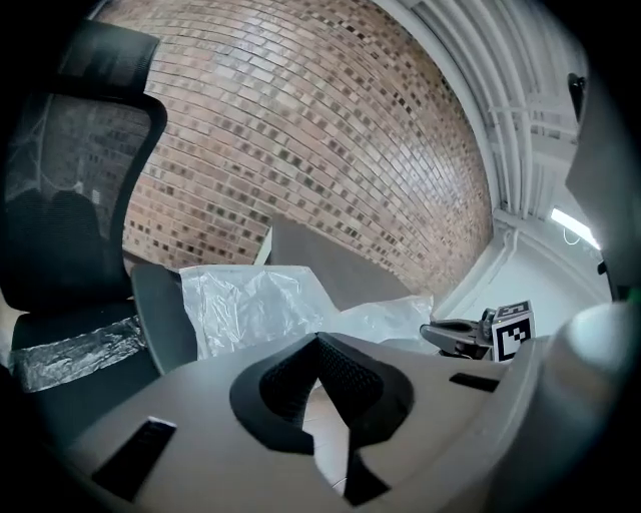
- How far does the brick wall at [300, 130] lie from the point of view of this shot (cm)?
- The brick wall at [300, 130] appears at a camera distance of 62.8cm.
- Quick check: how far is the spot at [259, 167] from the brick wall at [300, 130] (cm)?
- The distance of the spot at [259, 167] from the brick wall at [300, 130] is about 27.9cm.
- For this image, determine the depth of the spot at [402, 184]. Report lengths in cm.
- From the lens, the spot at [402, 184] is about 92.5cm away.
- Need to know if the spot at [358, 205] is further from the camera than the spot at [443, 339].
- Yes.
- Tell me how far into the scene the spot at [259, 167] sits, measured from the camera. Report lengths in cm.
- The range from the camera to the spot at [259, 167] is 67.2cm.
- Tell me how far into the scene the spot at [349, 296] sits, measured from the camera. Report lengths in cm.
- The camera depth at the spot at [349, 296] is 47.5cm.
